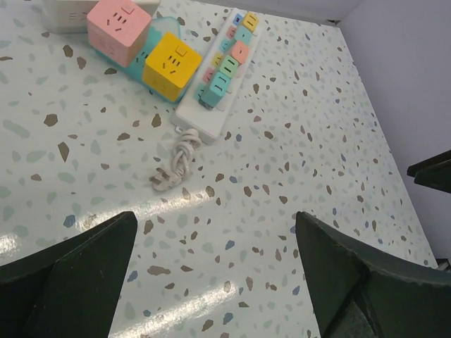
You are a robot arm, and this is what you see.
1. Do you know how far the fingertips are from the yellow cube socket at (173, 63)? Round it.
28 cm
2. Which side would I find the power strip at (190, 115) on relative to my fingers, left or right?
Left
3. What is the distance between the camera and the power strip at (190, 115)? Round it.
43 cm
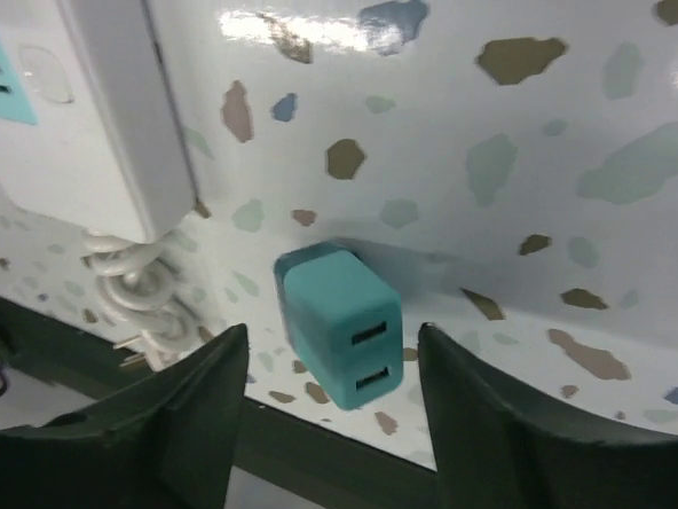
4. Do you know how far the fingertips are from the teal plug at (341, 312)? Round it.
2 cm
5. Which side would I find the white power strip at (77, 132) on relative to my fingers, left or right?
Left
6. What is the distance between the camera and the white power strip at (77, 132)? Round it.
14 cm
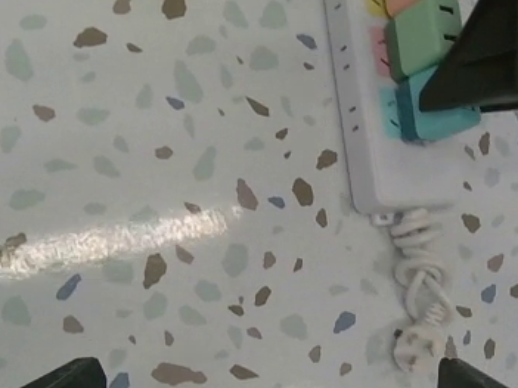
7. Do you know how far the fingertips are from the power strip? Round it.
25 cm
